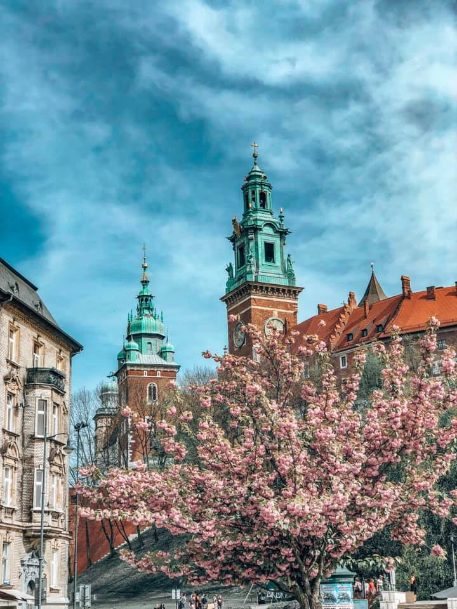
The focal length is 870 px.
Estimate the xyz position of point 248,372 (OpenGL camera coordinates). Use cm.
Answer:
(63, -215, -2727)

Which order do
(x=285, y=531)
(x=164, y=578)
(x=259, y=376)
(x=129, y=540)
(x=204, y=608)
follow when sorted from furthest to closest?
(x=129, y=540)
(x=164, y=578)
(x=204, y=608)
(x=259, y=376)
(x=285, y=531)

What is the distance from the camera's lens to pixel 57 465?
40219 millimetres

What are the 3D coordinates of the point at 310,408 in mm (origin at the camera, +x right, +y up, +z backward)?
(2354, -2990, -24828)

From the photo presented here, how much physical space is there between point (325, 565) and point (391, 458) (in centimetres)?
374

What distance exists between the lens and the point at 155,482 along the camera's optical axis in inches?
951

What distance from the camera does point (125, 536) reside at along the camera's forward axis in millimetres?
70812

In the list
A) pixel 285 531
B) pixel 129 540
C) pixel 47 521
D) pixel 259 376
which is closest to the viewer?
pixel 285 531

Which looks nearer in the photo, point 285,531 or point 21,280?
point 285,531

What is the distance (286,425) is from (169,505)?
160 inches

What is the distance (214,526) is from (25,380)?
17.7 metres

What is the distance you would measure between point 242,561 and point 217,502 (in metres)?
2.39

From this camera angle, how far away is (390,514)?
2455 centimetres

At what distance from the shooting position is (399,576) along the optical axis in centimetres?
4000

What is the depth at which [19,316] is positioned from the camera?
38.3 m

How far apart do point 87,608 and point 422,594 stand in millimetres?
22097

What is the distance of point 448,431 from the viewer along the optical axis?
25.5 m

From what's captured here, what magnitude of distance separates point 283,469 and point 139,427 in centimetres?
444

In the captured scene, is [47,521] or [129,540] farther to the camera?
[129,540]

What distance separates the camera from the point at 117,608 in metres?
55.2

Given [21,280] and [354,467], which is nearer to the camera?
[354,467]

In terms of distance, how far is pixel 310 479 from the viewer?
24.1 m

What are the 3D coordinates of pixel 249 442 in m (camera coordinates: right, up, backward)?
(0.58, -3.90, -24.52)
